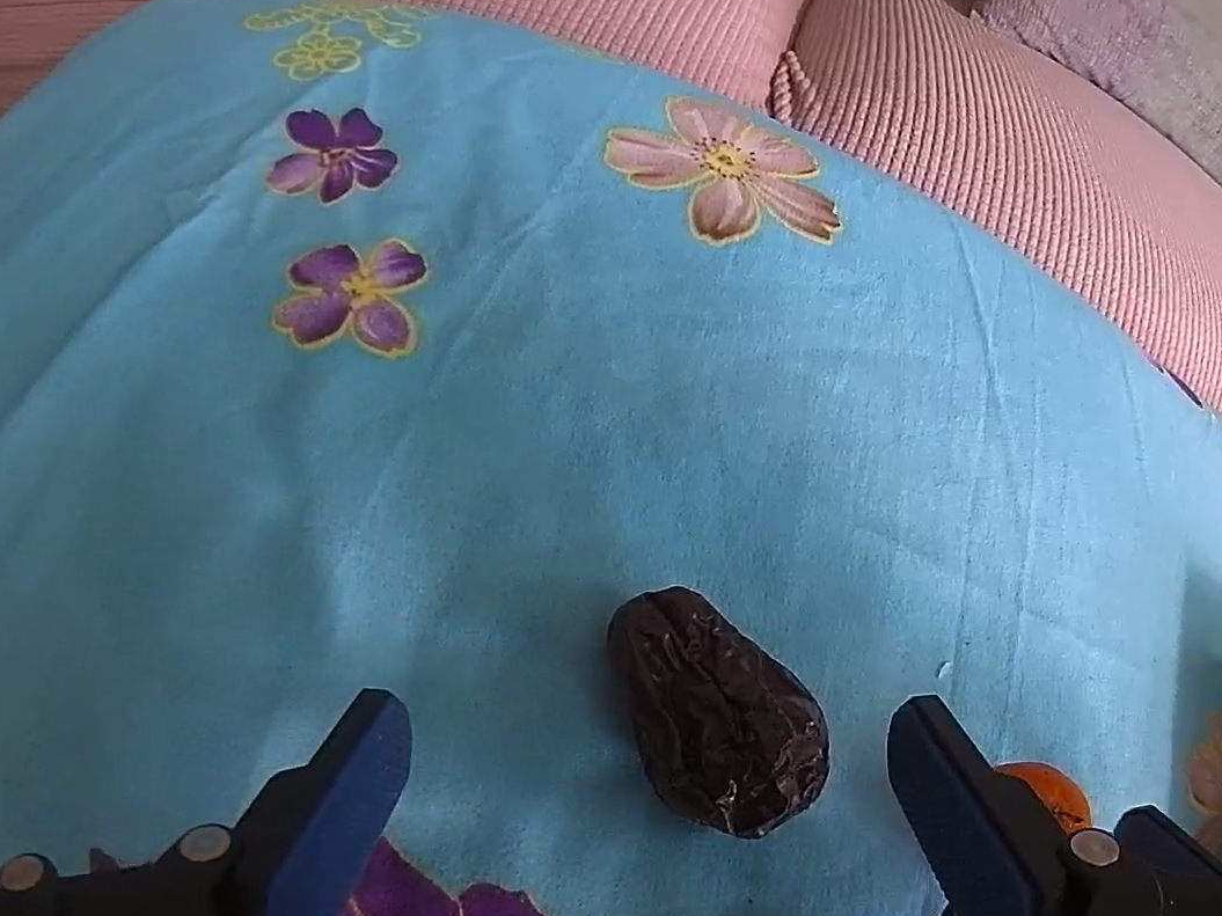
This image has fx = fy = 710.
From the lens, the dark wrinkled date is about 5 inches away.
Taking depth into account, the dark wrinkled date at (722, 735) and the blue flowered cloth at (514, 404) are 4 inches apart.
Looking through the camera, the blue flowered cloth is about 7 inches away.
